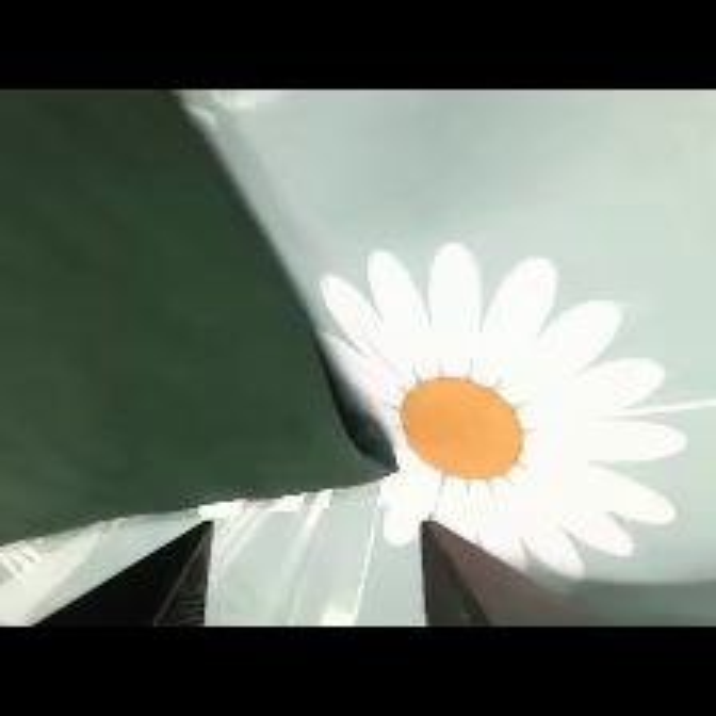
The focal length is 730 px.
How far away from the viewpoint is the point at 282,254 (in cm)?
22.5

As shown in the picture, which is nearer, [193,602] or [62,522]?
[193,602]

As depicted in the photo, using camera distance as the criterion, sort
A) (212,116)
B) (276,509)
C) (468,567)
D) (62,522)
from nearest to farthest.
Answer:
1. (468,567)
2. (212,116)
3. (276,509)
4. (62,522)

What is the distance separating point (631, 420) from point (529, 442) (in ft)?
0.096

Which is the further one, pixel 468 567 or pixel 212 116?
pixel 212 116

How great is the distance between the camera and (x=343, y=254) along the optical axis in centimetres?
21.5

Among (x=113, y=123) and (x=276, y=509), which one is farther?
(x=276, y=509)

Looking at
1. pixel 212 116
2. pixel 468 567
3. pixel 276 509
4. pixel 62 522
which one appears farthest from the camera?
pixel 62 522

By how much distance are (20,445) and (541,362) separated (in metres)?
0.253

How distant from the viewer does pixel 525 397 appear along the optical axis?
0.210m

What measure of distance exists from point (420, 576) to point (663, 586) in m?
0.083

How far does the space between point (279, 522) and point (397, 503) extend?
0.058 m

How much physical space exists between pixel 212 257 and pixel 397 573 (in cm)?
13.5

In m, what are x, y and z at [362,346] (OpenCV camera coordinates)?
(0.016, -0.016, 0.228)

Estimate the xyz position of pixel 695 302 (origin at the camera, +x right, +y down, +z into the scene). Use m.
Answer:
(0.093, -0.023, 0.178)

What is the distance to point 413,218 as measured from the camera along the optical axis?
199 millimetres

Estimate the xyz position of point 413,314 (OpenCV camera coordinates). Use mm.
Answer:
(30, -24, 213)

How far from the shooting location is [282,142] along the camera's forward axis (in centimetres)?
20.6

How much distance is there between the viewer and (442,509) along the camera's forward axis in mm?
247

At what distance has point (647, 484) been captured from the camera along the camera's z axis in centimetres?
20.7

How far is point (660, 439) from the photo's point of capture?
19.9 centimetres

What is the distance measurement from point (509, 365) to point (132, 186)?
130 millimetres

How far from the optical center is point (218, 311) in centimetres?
24.8
